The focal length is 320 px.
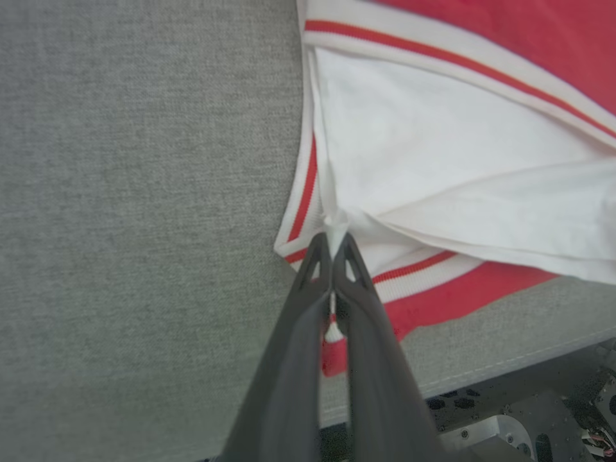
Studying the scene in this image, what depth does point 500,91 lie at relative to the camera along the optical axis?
0.128 m

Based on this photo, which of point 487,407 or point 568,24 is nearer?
point 568,24

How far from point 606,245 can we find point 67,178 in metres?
0.225

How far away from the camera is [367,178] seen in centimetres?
11.9

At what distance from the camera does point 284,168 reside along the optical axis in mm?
121

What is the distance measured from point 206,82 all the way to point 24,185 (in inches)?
2.80

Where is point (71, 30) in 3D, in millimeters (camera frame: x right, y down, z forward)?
(-84, -71, 107)

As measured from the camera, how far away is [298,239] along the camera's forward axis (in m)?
0.119

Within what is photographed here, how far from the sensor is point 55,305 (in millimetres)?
109

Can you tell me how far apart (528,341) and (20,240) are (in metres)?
0.221

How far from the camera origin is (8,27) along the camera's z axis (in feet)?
0.341

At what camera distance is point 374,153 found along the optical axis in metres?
0.121

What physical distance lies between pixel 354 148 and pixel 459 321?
93mm

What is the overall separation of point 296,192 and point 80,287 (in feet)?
0.271

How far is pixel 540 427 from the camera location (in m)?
0.362

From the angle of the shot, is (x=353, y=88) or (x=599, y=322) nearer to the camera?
(x=353, y=88)

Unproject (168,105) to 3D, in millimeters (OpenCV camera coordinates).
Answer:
(-50, -46, 113)

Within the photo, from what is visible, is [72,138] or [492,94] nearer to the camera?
[72,138]

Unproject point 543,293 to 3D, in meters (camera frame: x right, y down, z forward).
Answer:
(0.118, 0.031, 0.150)

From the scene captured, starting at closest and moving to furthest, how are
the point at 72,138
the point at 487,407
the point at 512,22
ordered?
the point at 72,138, the point at 512,22, the point at 487,407

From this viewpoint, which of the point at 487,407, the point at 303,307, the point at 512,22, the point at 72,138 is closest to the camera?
the point at 303,307

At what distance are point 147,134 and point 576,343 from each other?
0.230 meters

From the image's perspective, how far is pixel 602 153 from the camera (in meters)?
0.138
